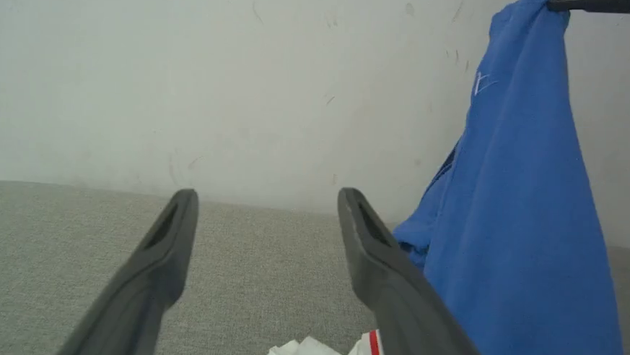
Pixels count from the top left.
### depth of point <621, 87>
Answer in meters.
0.536 m, roughly.

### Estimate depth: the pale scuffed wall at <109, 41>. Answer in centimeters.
Estimated at 46.7 cm.

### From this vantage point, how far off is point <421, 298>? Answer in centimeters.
Its depth is about 7.3 cm.

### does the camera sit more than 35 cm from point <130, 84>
yes

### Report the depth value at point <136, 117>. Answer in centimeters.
Close to 52.2 cm.

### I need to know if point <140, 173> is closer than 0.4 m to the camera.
no

